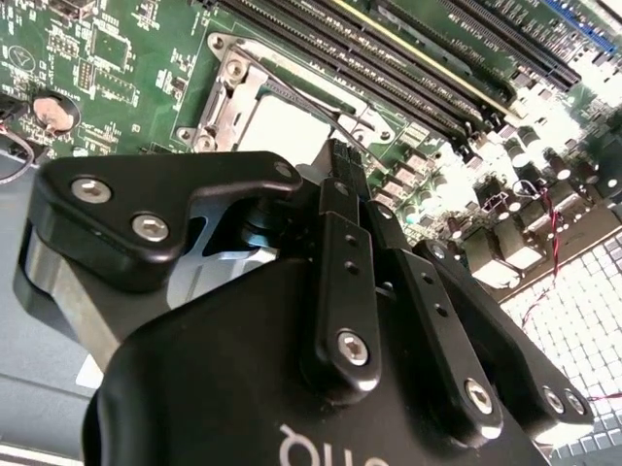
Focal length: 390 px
The spot at pixel x=538, y=419 is at a depth of 0.084 metres.
Between the spot at pixel x=216, y=344 and the spot at pixel x=434, y=284, the nearer to the camera turns out to be the spot at pixel x=216, y=344.
The depth at the spot at pixel x=54, y=411 is 0.167 metres.
The range from the camera to the spot at pixel x=97, y=293 is 0.071 metres.
